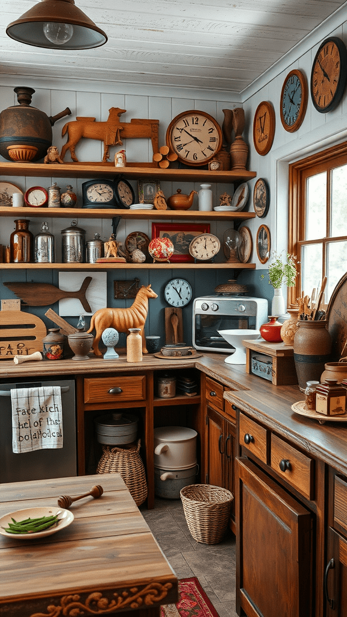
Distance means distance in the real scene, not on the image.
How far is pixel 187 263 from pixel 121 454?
144cm

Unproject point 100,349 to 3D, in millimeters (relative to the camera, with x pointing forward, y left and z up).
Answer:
(3756, 517, -290)

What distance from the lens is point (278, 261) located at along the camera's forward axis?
10.3 ft

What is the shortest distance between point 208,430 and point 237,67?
2306mm

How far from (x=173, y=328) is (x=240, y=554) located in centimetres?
197

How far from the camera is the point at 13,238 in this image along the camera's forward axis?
3506 mm

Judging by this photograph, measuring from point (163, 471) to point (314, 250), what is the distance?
166cm

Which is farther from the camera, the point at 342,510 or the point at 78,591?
the point at 342,510

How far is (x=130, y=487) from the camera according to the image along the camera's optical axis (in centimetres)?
315

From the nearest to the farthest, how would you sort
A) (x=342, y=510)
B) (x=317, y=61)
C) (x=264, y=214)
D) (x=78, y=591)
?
(x=78, y=591) → (x=342, y=510) → (x=317, y=61) → (x=264, y=214)

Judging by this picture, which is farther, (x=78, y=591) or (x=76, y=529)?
(x=76, y=529)

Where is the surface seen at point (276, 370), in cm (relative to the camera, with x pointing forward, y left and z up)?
(237, -46, -28)

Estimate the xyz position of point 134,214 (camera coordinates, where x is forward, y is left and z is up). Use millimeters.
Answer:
(3611, 270, 642)

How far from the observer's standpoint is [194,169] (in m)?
3.79

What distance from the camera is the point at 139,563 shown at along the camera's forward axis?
1.27m

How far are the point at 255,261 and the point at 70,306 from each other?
1.34 meters

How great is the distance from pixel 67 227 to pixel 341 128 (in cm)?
196

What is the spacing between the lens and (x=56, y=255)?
3.71 m

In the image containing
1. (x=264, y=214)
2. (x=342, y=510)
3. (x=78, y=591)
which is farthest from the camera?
(x=264, y=214)

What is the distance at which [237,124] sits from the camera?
148 inches

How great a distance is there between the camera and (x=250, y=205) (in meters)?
3.77

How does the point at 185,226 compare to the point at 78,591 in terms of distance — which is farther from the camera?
the point at 185,226

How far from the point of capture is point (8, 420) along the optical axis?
3.01 m
